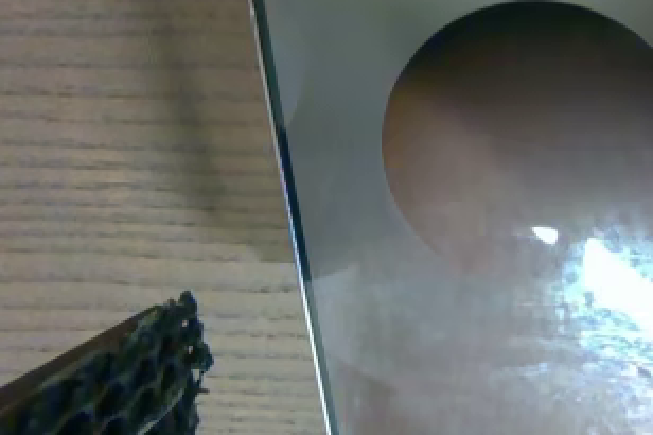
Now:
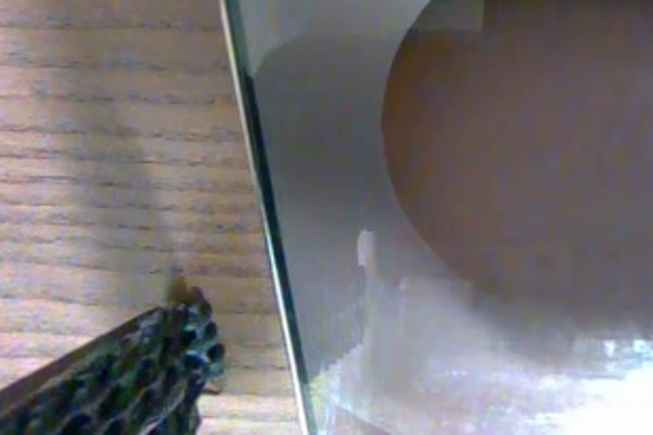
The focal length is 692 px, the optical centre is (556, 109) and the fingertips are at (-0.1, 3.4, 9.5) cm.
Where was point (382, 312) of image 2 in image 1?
[383, 290]
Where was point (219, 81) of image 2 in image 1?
[259, 107]
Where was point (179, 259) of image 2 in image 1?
[217, 249]
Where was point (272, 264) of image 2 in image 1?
[295, 252]
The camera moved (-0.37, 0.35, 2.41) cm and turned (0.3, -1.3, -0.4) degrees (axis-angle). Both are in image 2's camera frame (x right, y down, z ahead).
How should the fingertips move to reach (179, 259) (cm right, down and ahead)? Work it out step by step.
In image 1: (217, 249)
Lens distortion: small
Without the rotation = (217, 249) rotated by (-0.3, 1.3, 0.4) degrees = (235, 249)
Disparity in x = 235 - 179 = 56 px
Pixels from centre = 235 - 556 = -321 px
Depth = (focal length * move right - pixels from centre * move ahead) / disparity = (692 * (-0.37) - (-321) * 2.41) / 56 = (-256.04 - (-773.61)) / 56 = 517.57 / 56 = 9.2 cm
Right of the camera = (x - centre x) * depth / focal length = (179 - 556) * 9.2 / 692 = -5.0 cm
Down from the camera = (y - centre y) * depth / focal length = (259 - 109) * 9.2 / 692 = 2.0 cm
From the fingertips = (right, down, depth) - fingertips = (-5.0, 2.0, 9.2) - (-0.1, 3.4, 9.5) = (-4.9, -1.4, -0.3) cm
If I closed now, would that point be between the fingertips? no
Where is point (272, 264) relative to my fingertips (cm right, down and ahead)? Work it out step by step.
In image 1: (295, 252)
Lens distortion: small
Without the rotation = (295, 252) rotated by (-0.3, 1.3, 0.4) degrees = (312, 253)
Disparity in x = 312 - 272 = 40 px
Pixels from centre = 312 - 556 = -244 px
Depth = (focal length * move right - pixels from centre * move ahead) / disparity = (692 * (-0.37) - (-244) * 2.41) / 40 = (-256.04 - (-588.04)) / 40 = 332 / 40 = 8.3 cm
Right of the camera = (x - centre x) * depth / focal length = (272 - 556) * 8.3 / 692 = -3.4 cm
Down from the camera = (y - centre y) * depth / focal length = (264 - 109) * 8.3 / 692 = 1.9 cm
From the fingertips = (right, down, depth) - fingertips = (-3.4, 1.9, 8.3) - (-0.1, 3.4, 9.5) = (-3.3, -1.5, -1.2) cm
If I closed now, would that point be between the fingertips? no
